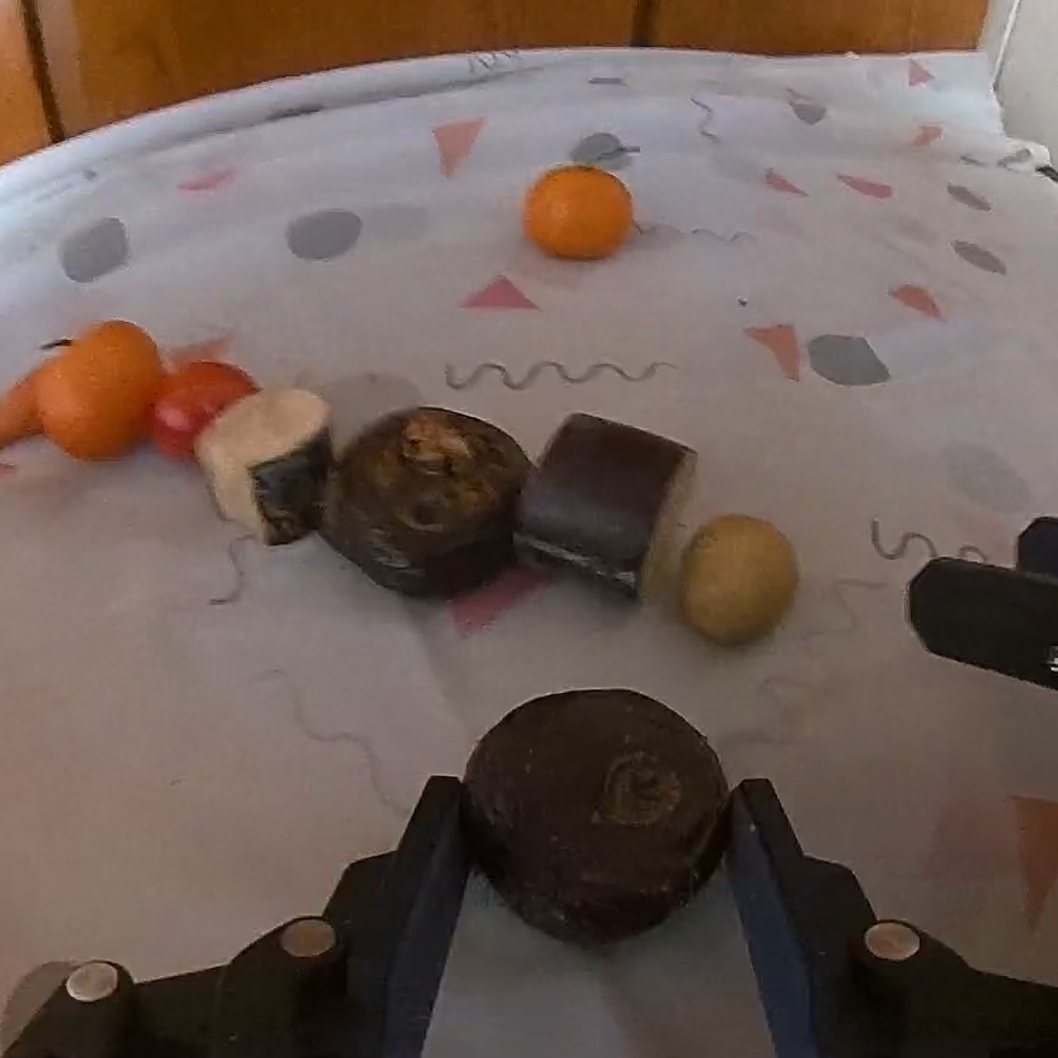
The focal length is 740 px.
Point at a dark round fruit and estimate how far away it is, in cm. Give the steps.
Position in the image: (598, 797)
Edges: (466, 816), (726, 816)
Apparent size = 726 − 466 = 260 px
True size ≈ 4.0 cm
Depth = focal length × true size / apparent size = 740 × 4.0 / 260 = 11.4 cm
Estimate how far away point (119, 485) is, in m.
0.17
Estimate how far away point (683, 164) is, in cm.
31.8
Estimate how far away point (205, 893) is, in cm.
11.1
